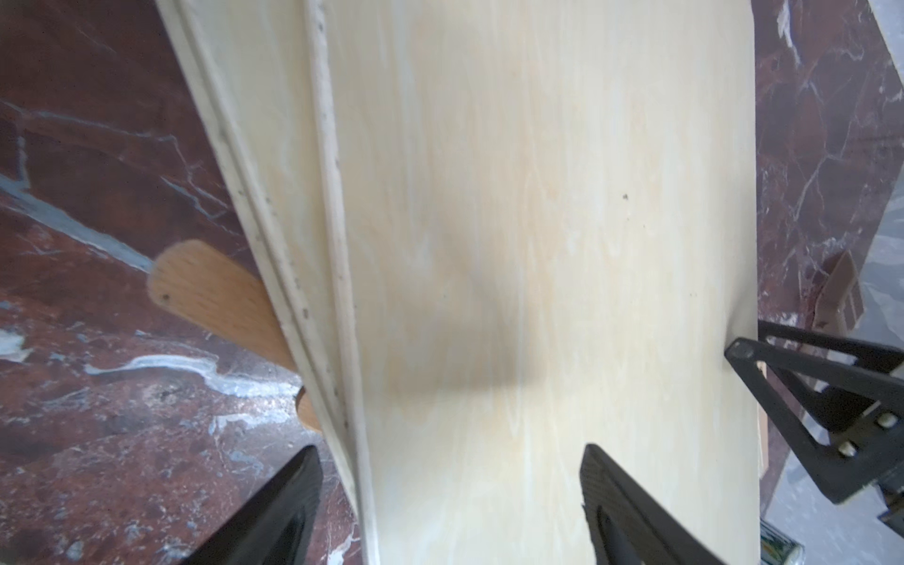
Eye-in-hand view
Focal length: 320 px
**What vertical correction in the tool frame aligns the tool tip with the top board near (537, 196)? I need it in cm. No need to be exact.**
up 6cm

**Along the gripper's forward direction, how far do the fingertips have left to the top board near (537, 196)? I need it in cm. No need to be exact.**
6cm

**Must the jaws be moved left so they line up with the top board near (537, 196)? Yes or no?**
no

